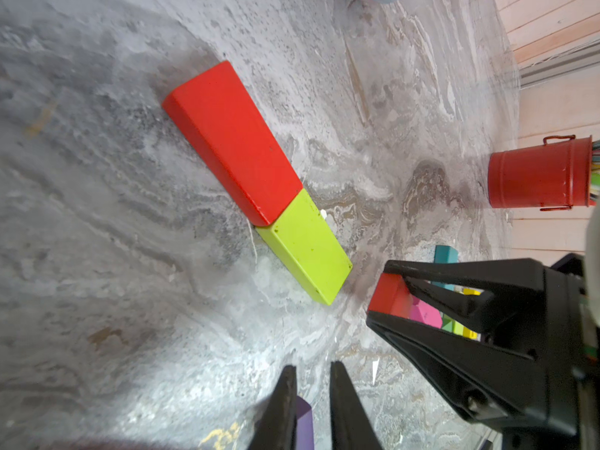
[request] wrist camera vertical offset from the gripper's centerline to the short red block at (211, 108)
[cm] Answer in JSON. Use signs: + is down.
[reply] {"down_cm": -8.3}
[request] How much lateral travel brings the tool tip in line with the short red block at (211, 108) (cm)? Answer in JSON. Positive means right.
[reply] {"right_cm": -3.9}
